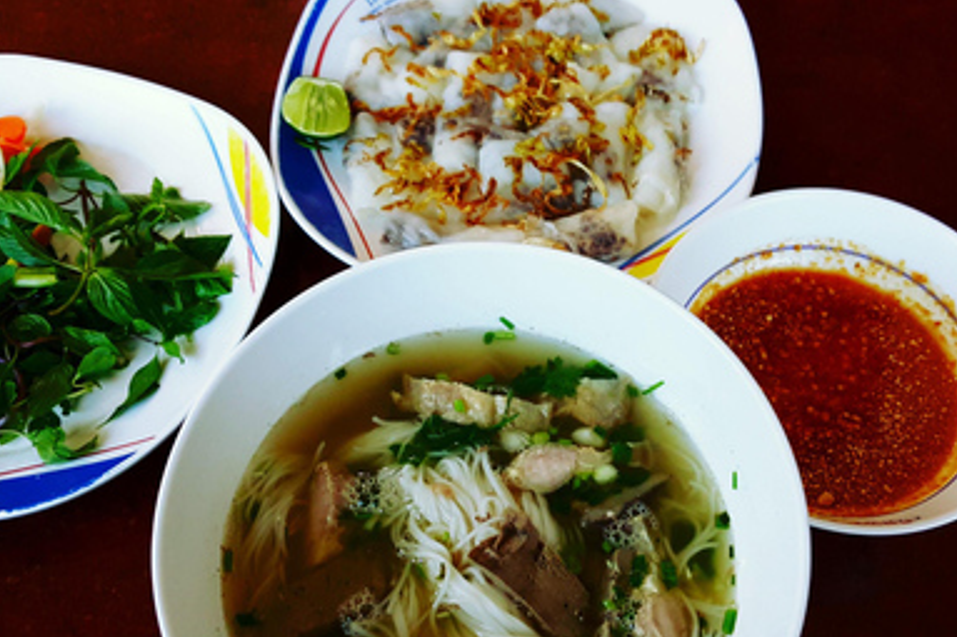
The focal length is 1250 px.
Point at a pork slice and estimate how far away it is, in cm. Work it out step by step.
Position in the image: (535, 578)
Endpoints: (500, 528), (580, 635)
Size in the image = √((580 − 500)² + (635 − 528)²) = 134 px
Real size ≈ 5.7 cm
Depth = focal length × real size / size in the image = 1250 × 5.7 / 134 = 53.2 cm
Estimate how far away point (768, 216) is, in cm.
59.9
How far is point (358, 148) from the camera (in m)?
0.675
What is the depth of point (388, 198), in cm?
66.3
